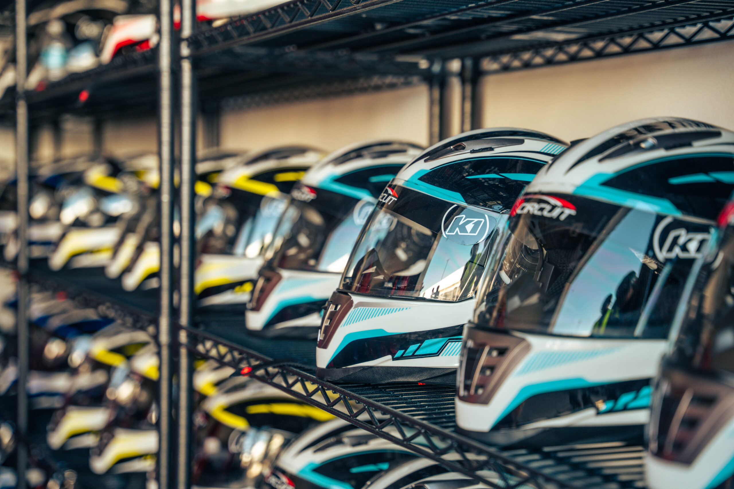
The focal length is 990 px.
Find how much deeper point <310, 284> is than the motorcycle helmet @ <426, 259> in this image. I need it in centimeters. Answer in JSON. -> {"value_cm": 20.9}
How much farther off is point <402, 223> than point <518, 414>, in centimeters? Answer in JSON. -> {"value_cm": 18.0}
Determine whether point <167, 230> is positioned farther from the camera than the tinted face shield @ <589, 270>. Answer in JSON. -> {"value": true}
So how far is the tinted face shield @ <589, 270> from point <310, 284>, in centimeters? Answer in JSON. -> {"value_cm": 47.0}
What's the distance between the motorcycle helmet @ <426, 259> and point <402, 223>, in centimeters? Answer in JSON. -> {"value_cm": 4.7}
Let me check the distance from point <167, 230> to point <518, 414>. I need it in centimeters. Answer in JSON. -> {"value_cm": 66.4}
